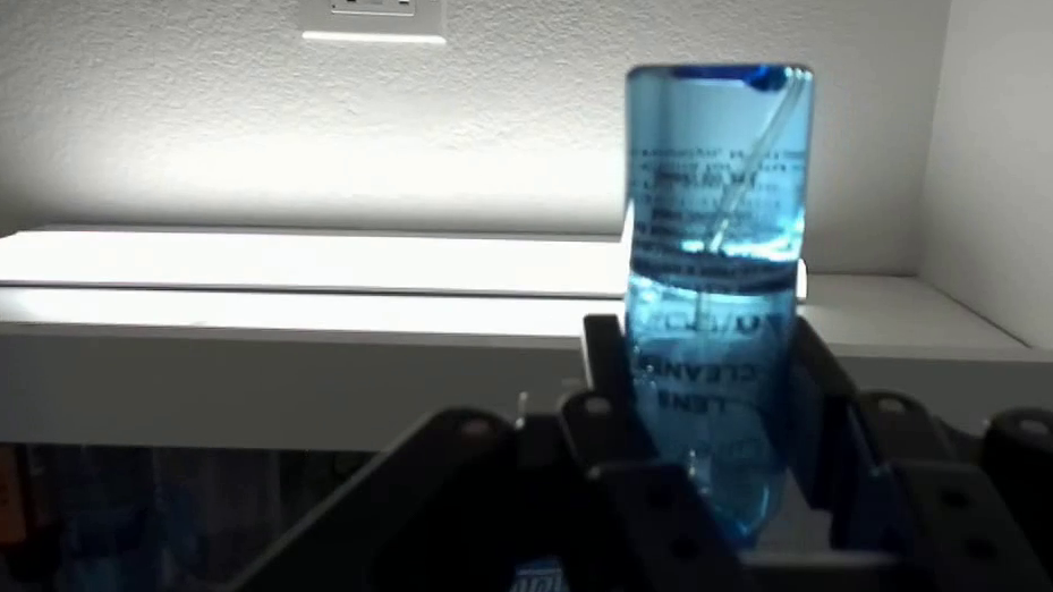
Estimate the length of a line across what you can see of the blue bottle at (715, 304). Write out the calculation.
Real size ≈ 2.9 cm
Opposite edges: (626, 304), (795, 305)
Size in the image = sqrt((795 - 626)^2 + (305 - 304)^2) = 169 px
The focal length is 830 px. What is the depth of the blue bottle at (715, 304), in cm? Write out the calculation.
Distance from the camera = focal length * real size / size in the image = 830 * 2.9 / 169 = 14.2 cm
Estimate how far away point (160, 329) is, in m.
0.404
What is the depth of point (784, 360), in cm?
14.8
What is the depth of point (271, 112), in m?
0.680
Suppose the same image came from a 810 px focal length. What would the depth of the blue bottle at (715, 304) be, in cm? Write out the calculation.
Distance from the camera = focal length * real size / size in the image = 810 * 2.9 / 169 = 13.9 cm
